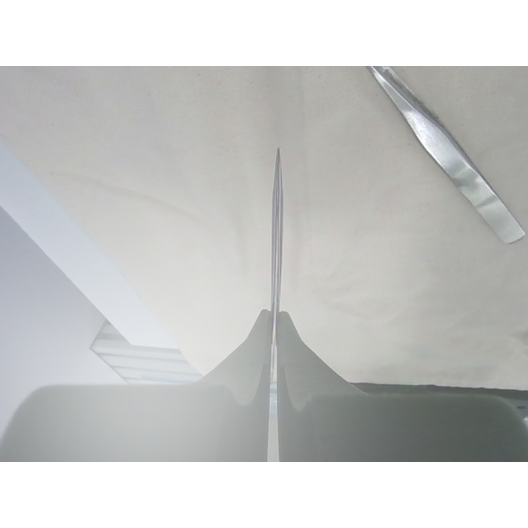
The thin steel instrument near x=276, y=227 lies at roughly 18.8 cm from the camera.
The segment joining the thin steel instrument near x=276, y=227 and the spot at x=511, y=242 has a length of 11.7 cm.
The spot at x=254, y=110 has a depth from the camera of 14.0 cm.
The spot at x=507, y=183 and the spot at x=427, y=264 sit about 5.7 cm from each other.
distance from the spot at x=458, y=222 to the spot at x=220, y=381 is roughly 14.1 cm
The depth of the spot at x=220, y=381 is 7.4 cm.
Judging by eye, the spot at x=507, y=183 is 14.2 cm from the camera.
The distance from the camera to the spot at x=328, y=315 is 24.0 cm.
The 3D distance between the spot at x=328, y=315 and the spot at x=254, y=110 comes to 14.7 cm.
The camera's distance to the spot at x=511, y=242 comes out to 16.4 cm.
